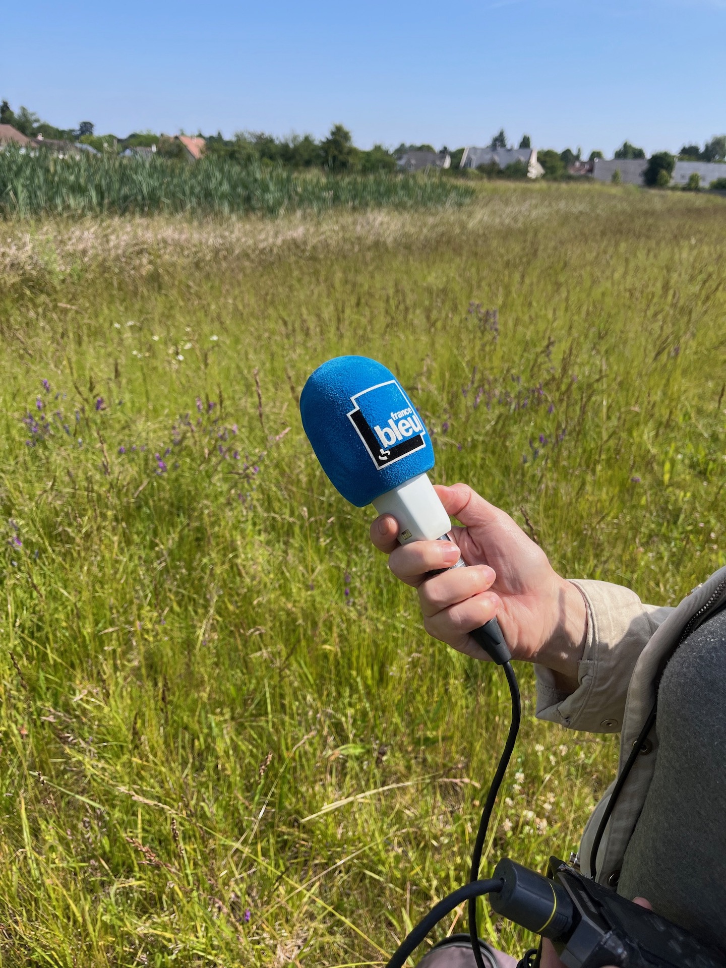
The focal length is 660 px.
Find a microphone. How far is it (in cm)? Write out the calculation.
Location: (381, 455)
Edges: (323, 365), (506, 661)
Size in the image = sqrt((506 - 323)^2 + (661 - 365)^2) = 348 px
Actual size: about 23.5 cm
Depth = focal length * actual size / size in the image = 660 * 23.5 / 348 = 44.6 cm
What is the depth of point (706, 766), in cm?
35.0
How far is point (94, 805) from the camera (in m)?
0.643
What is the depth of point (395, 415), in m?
0.446
